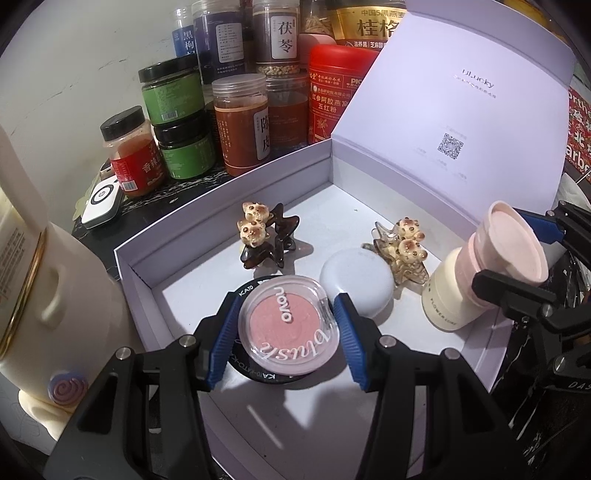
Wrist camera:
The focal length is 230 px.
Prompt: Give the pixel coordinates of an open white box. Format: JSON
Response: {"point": [122, 259]}

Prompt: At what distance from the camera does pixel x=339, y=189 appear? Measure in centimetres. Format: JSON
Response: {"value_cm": 24.4}

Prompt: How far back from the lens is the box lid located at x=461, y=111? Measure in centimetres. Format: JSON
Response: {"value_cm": 13.4}

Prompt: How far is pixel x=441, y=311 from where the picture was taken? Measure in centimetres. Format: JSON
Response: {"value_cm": 12.8}

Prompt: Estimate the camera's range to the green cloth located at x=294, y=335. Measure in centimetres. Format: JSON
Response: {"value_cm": null}

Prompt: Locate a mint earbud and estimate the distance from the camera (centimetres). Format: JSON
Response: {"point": null, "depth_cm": null}

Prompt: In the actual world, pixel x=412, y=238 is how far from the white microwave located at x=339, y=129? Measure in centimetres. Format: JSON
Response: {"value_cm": null}

